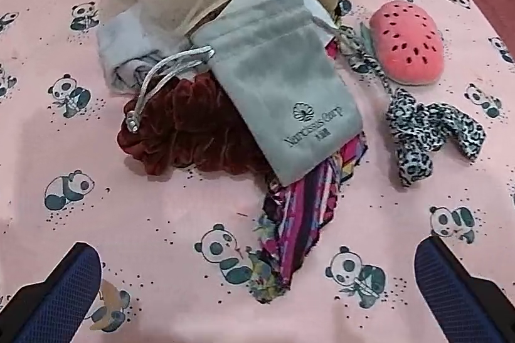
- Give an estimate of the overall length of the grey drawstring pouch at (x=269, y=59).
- About 10.3 cm
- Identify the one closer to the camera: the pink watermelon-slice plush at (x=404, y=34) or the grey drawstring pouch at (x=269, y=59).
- The grey drawstring pouch
